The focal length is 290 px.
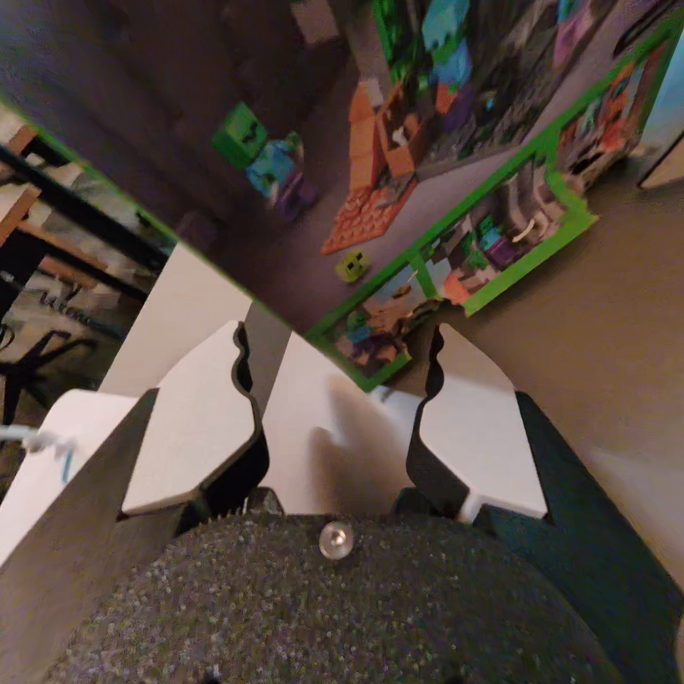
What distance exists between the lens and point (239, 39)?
5.5 cm

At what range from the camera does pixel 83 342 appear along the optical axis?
5.379 ft

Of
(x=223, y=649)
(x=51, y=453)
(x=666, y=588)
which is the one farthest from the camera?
(x=51, y=453)

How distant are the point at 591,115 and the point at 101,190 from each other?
3.85 m

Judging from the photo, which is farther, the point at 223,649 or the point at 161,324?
the point at 161,324

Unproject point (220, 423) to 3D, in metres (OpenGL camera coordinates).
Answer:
(-0.032, -0.021, -0.075)

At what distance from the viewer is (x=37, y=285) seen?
243.7cm

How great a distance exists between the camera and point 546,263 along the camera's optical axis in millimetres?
146

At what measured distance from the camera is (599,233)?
0.462ft

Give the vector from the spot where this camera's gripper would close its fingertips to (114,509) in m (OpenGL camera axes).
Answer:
(-0.043, -0.042, 0.088)

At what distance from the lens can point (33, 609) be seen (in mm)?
44

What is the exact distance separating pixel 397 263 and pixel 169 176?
79mm

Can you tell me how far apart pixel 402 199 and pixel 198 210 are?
6.4 centimetres

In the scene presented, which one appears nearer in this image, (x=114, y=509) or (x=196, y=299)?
(x=114, y=509)

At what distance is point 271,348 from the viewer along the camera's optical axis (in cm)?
19.9

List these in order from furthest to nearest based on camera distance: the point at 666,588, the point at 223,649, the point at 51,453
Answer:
the point at 51,453
the point at 666,588
the point at 223,649

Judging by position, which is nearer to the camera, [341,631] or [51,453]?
[341,631]

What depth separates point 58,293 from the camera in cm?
220.6

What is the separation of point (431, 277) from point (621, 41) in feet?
0.32

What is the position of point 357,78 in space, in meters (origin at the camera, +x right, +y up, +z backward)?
(0.004, 0.063, -0.069)

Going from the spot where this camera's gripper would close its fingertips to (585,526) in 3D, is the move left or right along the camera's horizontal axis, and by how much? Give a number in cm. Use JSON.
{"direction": "right", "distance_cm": 4.8}

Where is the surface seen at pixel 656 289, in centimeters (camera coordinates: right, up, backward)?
(13.5, 2.2, -12.3)

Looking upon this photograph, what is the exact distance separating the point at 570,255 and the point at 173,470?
0.18m

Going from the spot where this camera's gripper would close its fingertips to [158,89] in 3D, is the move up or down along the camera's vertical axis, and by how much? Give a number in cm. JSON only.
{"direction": "up", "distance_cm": 3.9}

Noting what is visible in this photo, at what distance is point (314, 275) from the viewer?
100mm

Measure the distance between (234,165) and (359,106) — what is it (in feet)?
0.12

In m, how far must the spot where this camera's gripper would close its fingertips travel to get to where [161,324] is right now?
0.20
